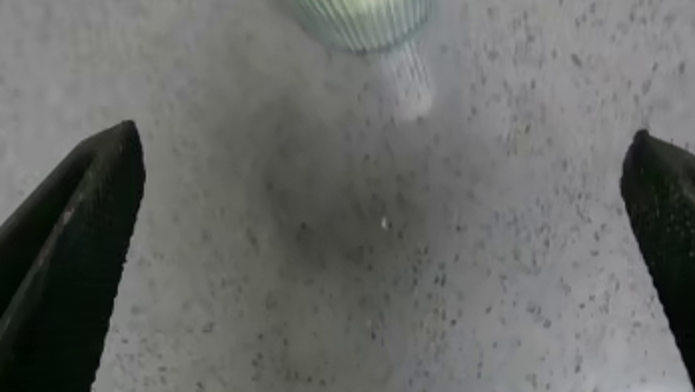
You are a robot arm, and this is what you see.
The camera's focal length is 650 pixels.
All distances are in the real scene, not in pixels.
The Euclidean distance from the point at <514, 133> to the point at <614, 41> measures 62 millimetres.
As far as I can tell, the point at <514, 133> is 297 millimetres from the camera.
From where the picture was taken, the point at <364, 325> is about 296 millimetres away.
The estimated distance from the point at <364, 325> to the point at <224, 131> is 117 millimetres.
